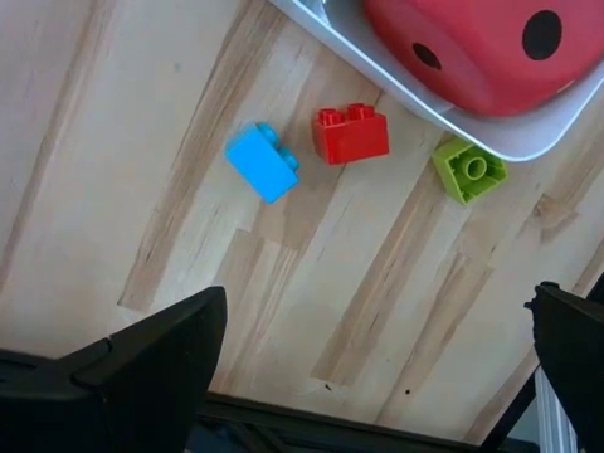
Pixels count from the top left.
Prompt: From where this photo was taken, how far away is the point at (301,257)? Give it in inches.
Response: 9.8 in

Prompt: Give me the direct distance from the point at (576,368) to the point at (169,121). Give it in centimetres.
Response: 19.7 cm

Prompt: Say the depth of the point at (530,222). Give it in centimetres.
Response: 26.9 cm

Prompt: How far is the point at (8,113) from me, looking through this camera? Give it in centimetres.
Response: 19.8 cm

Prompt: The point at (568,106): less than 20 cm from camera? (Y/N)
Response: Y

